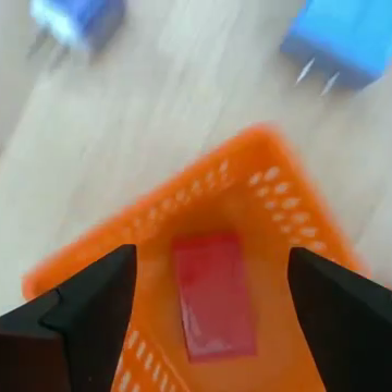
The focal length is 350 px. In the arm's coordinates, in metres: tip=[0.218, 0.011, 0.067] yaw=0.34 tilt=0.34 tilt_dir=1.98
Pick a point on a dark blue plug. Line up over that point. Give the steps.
Dark blue plug: at (80, 17)
Where the gripper would land: (203, 238)
Error right in the image: about -0.055 m
Error up in the image: about 0.099 m
Image right, in the arm's axes = (cos(yaw), sin(yaw)) = (cos(0.34), sin(0.34)) = (0.943, 0.333)
Image up, in the arm's axes = (-sin(yaw), cos(yaw)) = (-0.333, 0.943)
Move = error right * image right + error up * image up = -0.055 * (0.943, 0.333) + 0.099 * (-0.333, 0.943) = (-0.085, 0.075) m
Goal = tip + move = (0.218, 0.011) + (-0.085, 0.075) = (0.133, 0.086) m
Length of the move = sqrt((-0.085)^2 + 0.075^2) = 0.113 m
Already lined up (within 0.02 m)? 0.113 >= 0.02, so no
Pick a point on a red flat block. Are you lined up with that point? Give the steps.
Red flat block: at (210, 294)
Where the gripper would land: (203, 238)
Error right in the image: about 0.004 m
Error up in the image: about -0.026 m
Image right, in the arm's axes = (cos(yaw), sin(yaw)) = (cos(0.34), sin(0.34)) = (0.943, 0.333)
Image up, in the arm's axes = (-sin(yaw), cos(yaw)) = (-0.333, 0.943)
Move = error right * image right + error up * image up = 0.004 * (0.943, 0.333) + (-0.026) * (-0.333, 0.943) = (0.012, -0.023) m
Goal = tip + move = (0.218, 0.011) + (0.012, -0.023) = (0.230, -0.012) m
Length of the move = sqrt(0.012^2 + (-0.023)^2) = 0.026 m
Lined up (within 0.02 m)? 0.026 >= 0.02, so no
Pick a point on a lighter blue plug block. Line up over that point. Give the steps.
Lighter blue plug block: at (353, 35)
Where the gripper would land: (203, 238)
Error right in the image: about 0.065 m
Error up in the image: about 0.090 m
Image right, in the arm's axes = (cos(yaw), sin(yaw)) = (cos(0.34), sin(0.34)) = (0.943, 0.333)
Image up, in the arm's axes = (-sin(yaw), cos(yaw)) = (-0.333, 0.943)
Move = error right * image right + error up * image up = 0.065 * (0.943, 0.333) + 0.090 * (-0.333, 0.943) = (0.031, 0.107) m
Goal = tip + move = (0.218, 0.011) + (0.031, 0.107) = (0.249, 0.118) m
Length of the move = sqrt(0.031^2 + 0.107^2) = 0.111 m
Already lined up (within 0.02 m)? 0.111 >= 0.02, so no
